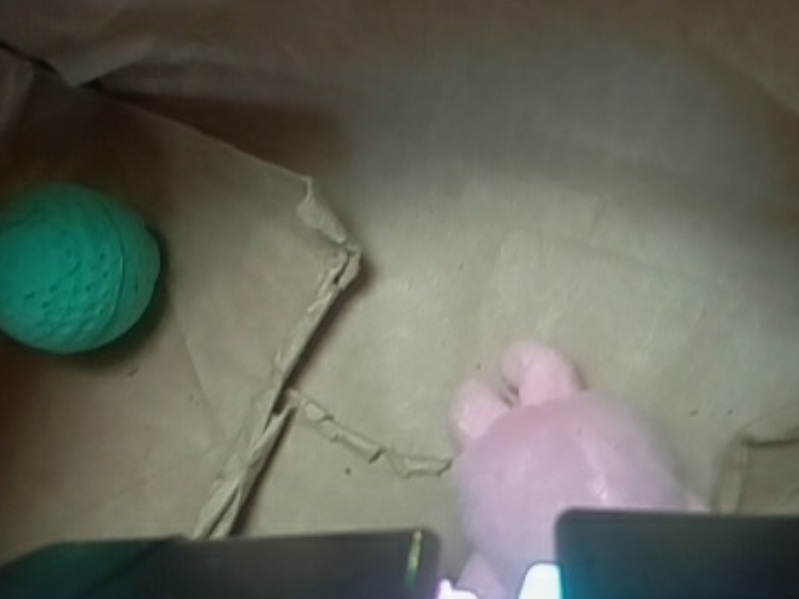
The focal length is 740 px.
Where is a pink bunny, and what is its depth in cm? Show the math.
Location: (553, 448)
Edge pixels: (464, 515), (629, 410)
Apparent span = √((629 − 464)² + (515 − 410)²) = 196 px
Actual span ≈ 3.9 cm
Distance = focal length × actual span / apparent span = 740 × 3.9 / 196 = 14.7 cm
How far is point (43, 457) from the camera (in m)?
0.191
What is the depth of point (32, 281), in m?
0.160
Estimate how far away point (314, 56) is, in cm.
18.0
